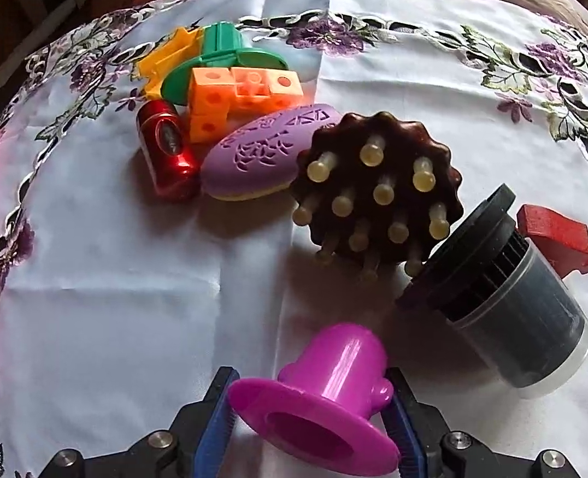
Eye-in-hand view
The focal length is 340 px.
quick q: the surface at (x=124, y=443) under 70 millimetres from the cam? No
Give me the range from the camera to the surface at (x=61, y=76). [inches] The depth is 10.8 inches.
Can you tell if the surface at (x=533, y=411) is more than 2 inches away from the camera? Yes
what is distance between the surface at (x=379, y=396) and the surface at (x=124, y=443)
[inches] Estimated: 4.3 inches.
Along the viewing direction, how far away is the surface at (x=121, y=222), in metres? The surface at (x=121, y=222) sits about 0.165 metres away.
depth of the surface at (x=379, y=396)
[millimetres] It's roughly 87 millimetres from the lens.
